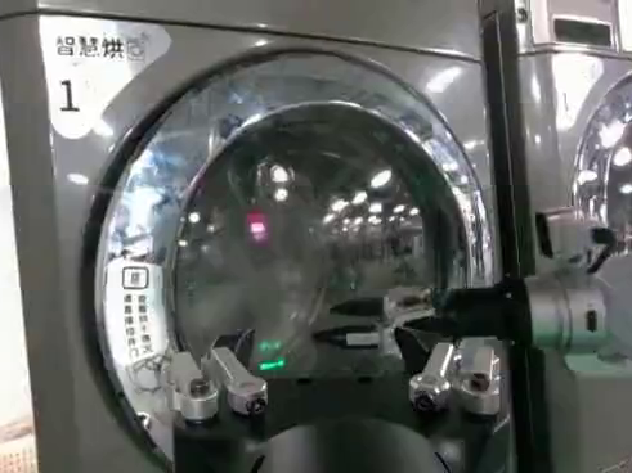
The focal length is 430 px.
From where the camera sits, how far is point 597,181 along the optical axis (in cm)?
77.0

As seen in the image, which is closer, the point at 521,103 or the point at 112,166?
the point at 112,166

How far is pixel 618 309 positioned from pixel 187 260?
432 millimetres

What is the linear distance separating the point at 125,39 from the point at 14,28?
0.347ft

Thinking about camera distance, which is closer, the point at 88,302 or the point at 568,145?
the point at 88,302

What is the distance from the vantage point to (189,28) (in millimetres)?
469

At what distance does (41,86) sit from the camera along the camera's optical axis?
418 millimetres

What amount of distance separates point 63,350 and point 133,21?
1.161 ft

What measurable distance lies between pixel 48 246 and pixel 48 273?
0.092 feet

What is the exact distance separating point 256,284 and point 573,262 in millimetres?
342

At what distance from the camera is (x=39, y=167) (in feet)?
1.388

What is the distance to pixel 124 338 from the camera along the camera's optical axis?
439 mm

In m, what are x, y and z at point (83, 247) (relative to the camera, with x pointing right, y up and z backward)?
(-0.242, -0.011, -0.434)

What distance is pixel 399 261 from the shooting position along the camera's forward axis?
59.8 centimetres

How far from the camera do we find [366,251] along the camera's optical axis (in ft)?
1.928

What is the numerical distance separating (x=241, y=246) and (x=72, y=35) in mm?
287

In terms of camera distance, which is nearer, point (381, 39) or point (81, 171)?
point (81, 171)

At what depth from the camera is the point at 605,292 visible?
372 millimetres

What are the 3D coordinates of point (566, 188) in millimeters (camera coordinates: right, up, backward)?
(428, 82, -730)

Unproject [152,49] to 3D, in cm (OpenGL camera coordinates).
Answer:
(-17.6, 20.2, -45.2)

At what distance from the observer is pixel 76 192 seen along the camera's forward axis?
0.430 metres
